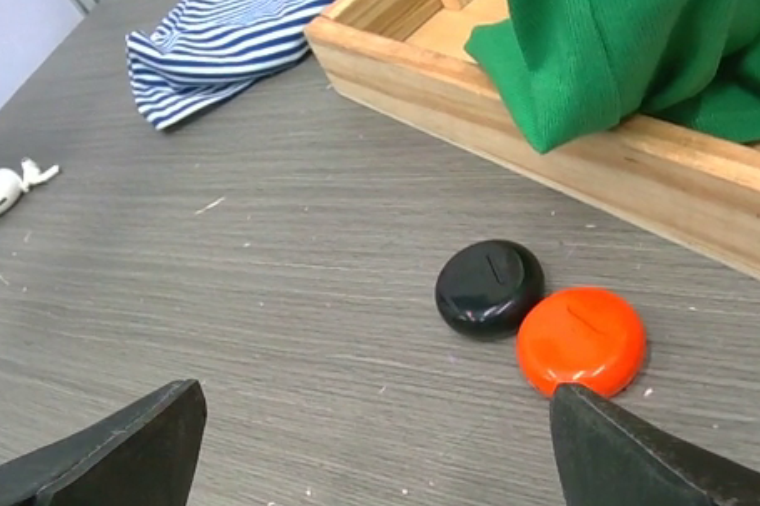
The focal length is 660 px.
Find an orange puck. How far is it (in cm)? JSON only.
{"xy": [583, 334], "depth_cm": 25.0}
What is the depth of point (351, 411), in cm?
29.9
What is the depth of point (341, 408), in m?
0.302
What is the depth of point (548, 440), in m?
0.254
